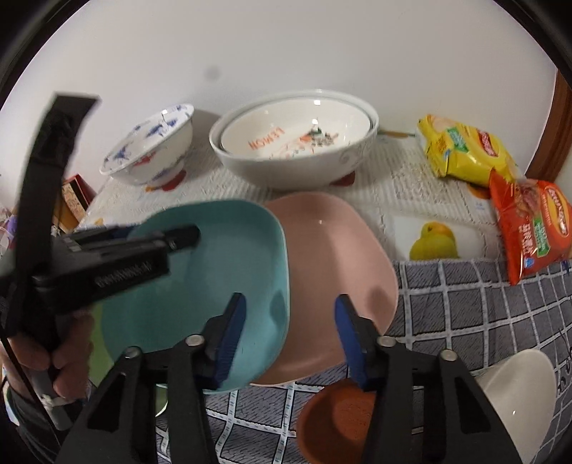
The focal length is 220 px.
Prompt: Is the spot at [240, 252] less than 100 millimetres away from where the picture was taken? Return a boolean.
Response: false

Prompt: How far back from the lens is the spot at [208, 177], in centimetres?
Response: 28.6 centimetres

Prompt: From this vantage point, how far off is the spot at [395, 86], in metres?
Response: 0.245 metres

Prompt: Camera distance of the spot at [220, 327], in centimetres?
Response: 8.3 centimetres

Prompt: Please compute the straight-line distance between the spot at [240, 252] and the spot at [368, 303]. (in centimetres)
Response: 9.9 centimetres

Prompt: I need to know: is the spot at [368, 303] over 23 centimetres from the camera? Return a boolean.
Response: false

